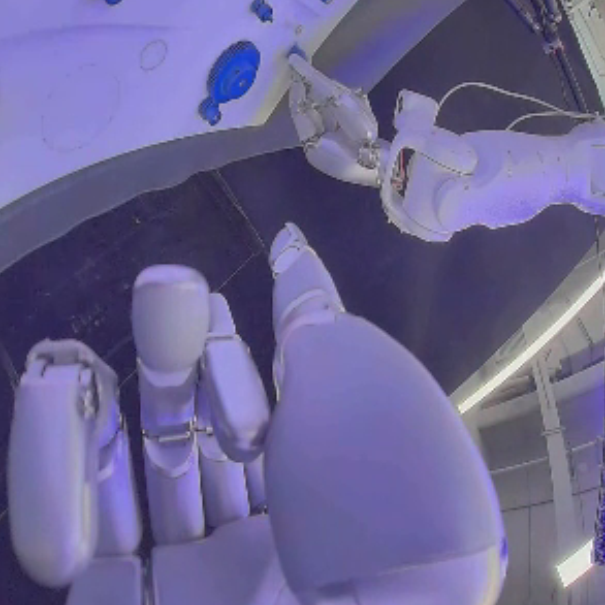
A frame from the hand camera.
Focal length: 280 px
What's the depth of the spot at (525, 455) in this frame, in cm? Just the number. 207
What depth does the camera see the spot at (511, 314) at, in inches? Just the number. 43
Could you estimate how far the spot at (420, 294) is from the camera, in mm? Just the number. 1102
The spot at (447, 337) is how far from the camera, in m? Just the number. 1.14
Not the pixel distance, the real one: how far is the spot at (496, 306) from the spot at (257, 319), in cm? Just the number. 104
